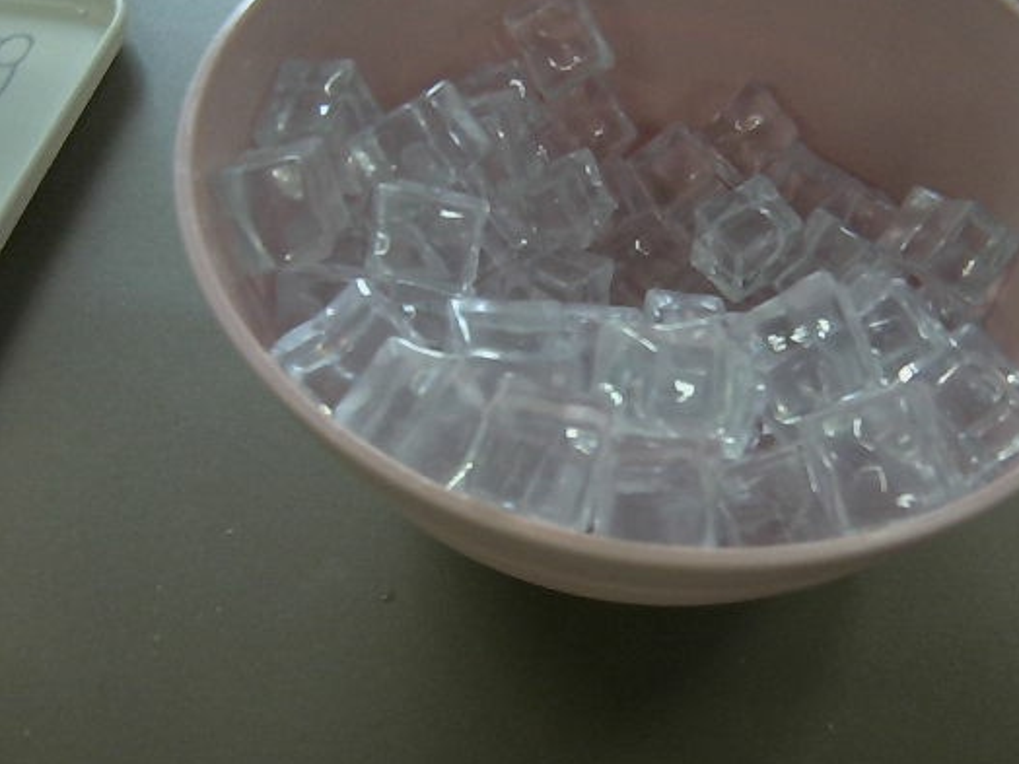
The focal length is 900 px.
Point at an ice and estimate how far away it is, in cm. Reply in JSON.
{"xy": [557, 32], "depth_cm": 22.8}
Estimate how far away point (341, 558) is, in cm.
22.4
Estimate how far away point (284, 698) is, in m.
0.205
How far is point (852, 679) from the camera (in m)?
0.217
